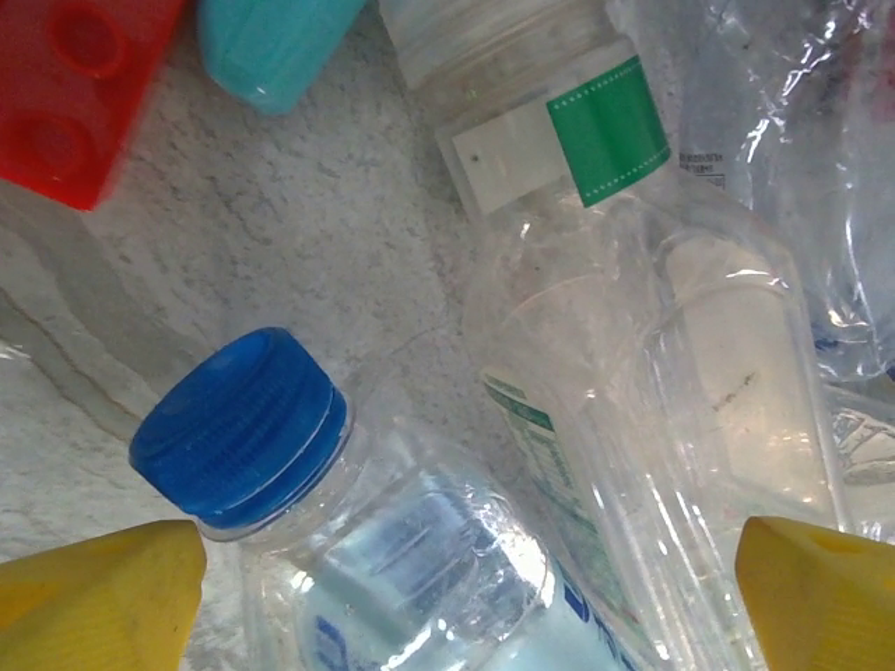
The lateral and vertical move bringing the gripper in line with the blue cap at pixel (238, 443) is 3.6 cm to the left and 1.8 cm up.
Before approaching the red block at pixel (79, 59), the arm must first move 5.6 cm to the left and 7.4 cm up.
